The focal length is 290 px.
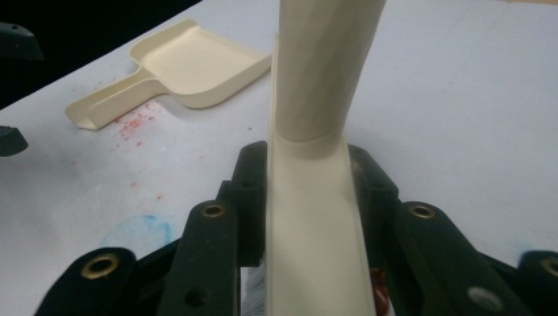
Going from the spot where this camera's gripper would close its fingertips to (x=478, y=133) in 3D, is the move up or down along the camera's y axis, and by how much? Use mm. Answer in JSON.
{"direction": "up", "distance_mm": 22}

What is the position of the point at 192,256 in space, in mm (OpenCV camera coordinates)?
(-17, 20, 57)

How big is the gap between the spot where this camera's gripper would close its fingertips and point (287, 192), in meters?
0.027

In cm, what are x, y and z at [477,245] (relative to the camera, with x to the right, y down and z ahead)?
(9.8, 4.3, 14.0)

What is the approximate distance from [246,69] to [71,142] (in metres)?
0.175

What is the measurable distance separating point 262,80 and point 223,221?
0.722 feet

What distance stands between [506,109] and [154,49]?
14.15 inches

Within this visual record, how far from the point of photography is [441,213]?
71 mm

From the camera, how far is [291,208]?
0.273 feet

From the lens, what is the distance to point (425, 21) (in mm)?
289

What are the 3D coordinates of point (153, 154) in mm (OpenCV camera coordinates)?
(-101, -2, 230)

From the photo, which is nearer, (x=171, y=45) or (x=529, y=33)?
(x=529, y=33)

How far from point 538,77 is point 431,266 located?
0.238m

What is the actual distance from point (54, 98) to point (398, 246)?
1.289 feet

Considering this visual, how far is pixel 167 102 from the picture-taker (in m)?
0.276

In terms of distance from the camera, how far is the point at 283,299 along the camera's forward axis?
0.217 feet

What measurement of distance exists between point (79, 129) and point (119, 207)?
0.411ft

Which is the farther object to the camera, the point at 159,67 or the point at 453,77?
the point at 159,67

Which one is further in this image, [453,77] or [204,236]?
[453,77]

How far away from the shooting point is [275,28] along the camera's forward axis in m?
0.340

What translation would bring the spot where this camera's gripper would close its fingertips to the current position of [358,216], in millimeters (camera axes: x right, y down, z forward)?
(14, 10, -32)

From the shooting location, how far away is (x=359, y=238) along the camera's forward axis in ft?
0.248

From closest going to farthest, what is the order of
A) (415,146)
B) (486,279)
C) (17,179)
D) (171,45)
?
1. (486,279)
2. (415,146)
3. (17,179)
4. (171,45)

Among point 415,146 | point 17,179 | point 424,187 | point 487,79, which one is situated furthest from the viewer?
point 17,179

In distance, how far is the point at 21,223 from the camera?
20.7cm

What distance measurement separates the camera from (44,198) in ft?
0.722

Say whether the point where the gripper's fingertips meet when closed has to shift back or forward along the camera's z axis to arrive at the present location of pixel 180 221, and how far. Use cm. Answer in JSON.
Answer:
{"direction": "forward", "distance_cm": 6.9}
